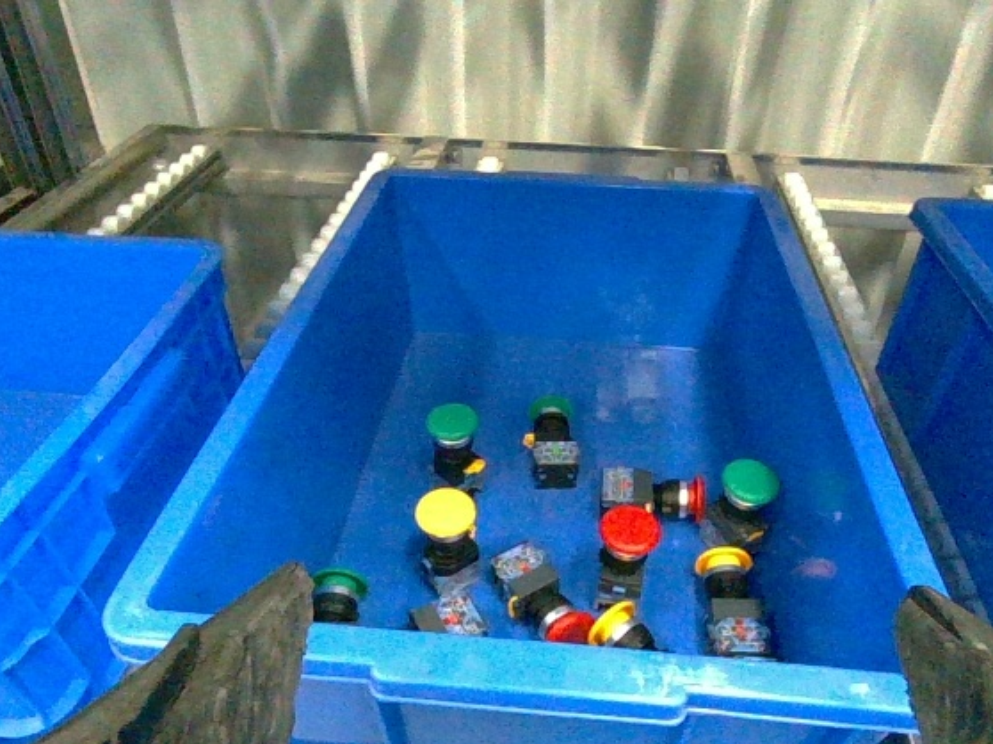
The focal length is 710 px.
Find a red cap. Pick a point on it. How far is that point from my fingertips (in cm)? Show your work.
Where the fingertips would meet: at (595, 587), depth ~ 10.2 cm
Red cap: at (630, 529), depth ~ 47.3 cm
Ahead = object depth - fingertip depth = 47.3 - 10.2 = 37.1 cm
Right of the fingertips ~ 5.6 cm
Down from the fingertips ~ 4.0 cm
Distance = sqrt(ahead**2 + right**2 + down**2) = sqrt(37.1**2 + 5.6**2 + 4.0**2) = 37.7 cm
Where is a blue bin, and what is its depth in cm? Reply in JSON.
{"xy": [662, 303], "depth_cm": 69.5}
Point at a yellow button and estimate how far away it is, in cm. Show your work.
Pixel: (445, 511)
Opposite edges: (415, 513), (476, 513)
Apparent size = 476 - 415 = 61 px
Physical size ~ 4.0 cm
Depth = focal length * physical size / apparent size = 710 * 4.0 / 61 = 46.6 cm
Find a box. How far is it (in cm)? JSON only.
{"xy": [990, 369], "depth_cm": 49.1}
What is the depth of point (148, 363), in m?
0.436
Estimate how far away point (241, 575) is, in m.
0.369
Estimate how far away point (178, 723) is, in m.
0.072
